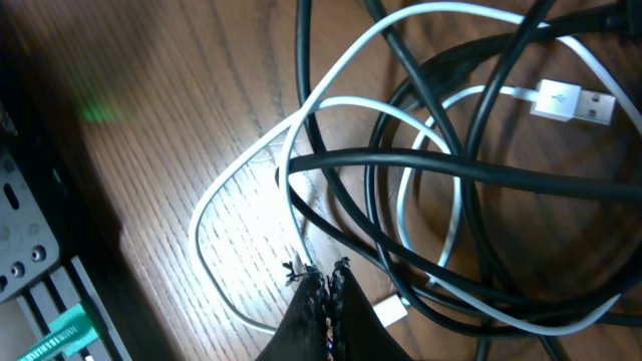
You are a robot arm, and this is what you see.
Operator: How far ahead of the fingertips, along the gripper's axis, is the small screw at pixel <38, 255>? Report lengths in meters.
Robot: 0.065m
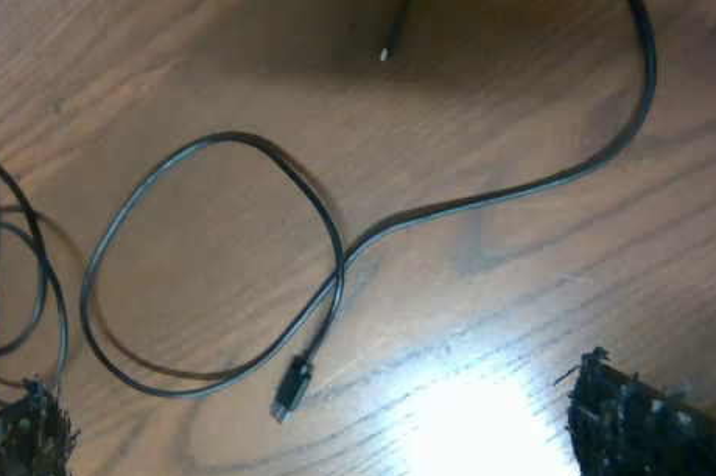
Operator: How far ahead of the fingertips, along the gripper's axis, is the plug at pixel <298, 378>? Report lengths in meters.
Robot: 0.179m
